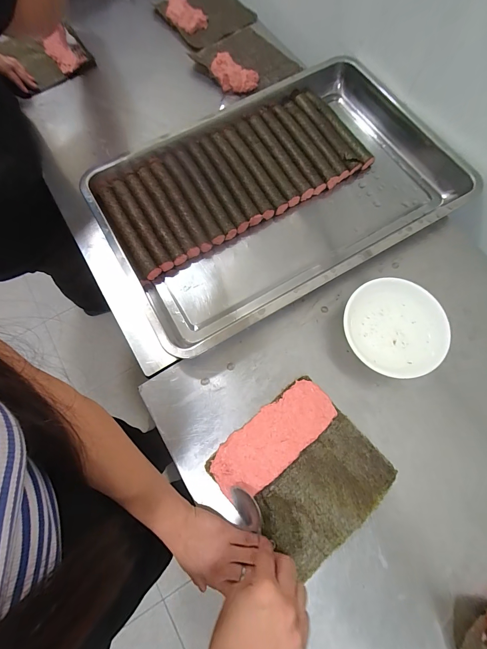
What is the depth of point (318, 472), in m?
0.394
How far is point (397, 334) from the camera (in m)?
0.407
